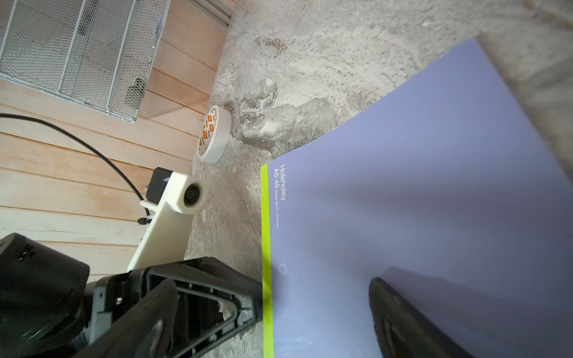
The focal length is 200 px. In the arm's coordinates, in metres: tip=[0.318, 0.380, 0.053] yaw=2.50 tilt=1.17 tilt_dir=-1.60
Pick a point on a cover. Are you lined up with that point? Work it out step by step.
Cover: pixel (403, 186)
Where the gripper would land, going straight down: (329, 286)
Error right in the image ≈ 0.049 m
Error up in the image ≈ 0.044 m
Image right, in the arm's axes = (cos(yaw), sin(yaw)) = (cos(2.50), sin(2.50)) = (-0.801, 0.598)
Image up, in the arm's axes = (-sin(yaw), cos(yaw)) = (-0.598, -0.801)
Move = error right × image right + error up × image up = 0.049 × (-0.801, 0.598) + 0.044 × (-0.598, -0.801) = (-0.066, -0.006) m
Target = tip + move = (0.318, 0.380) + (-0.066, -0.006) = (0.252, 0.374) m
Length of the move = √((-0.066)² + (-0.006)²) = 0.066 m
Lined up (within 0.02 m)? 0.066 ≥ 0.02, so no
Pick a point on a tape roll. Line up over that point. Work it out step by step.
Tape roll: pixel (214, 136)
Where the gripper would land, going straight down: (329, 286)
Error right in the image ≈ -0.185 m
Error up in the image ≈ 0.183 m
Image right, in the arm's axes = (cos(yaw), sin(yaw)) = (cos(2.50), sin(2.50)) = (-0.801, 0.598)
Image up, in the arm's axes = (-sin(yaw), cos(yaw)) = (-0.598, -0.801)
Move = error right × image right + error up × image up = -0.185 × (-0.801, 0.598) + 0.183 × (-0.598, -0.801) = (0.039, -0.257) m
Target = tip + move = (0.318, 0.380) + (0.039, -0.257) = (0.357, 0.123) m
Length of the move = √(0.039² + (-0.257)²) = 0.260 m
Lined up already (within 0.02 m)? 0.260 ≥ 0.02, so no
